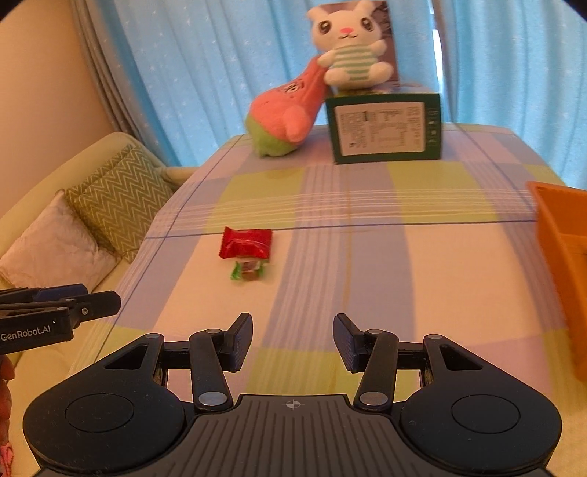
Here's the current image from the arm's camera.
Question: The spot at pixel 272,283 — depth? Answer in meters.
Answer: Approximately 0.316 meters.

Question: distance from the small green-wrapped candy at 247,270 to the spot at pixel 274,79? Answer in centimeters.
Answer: Just about 71.4 centimeters.

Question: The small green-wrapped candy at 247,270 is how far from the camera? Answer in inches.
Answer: Approximately 12.6 inches.

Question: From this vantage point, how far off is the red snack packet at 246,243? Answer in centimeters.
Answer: Depth: 33.9 centimeters.

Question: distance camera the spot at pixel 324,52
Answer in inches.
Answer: 15.6 inches or so.

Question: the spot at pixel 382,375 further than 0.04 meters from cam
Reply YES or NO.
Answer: YES

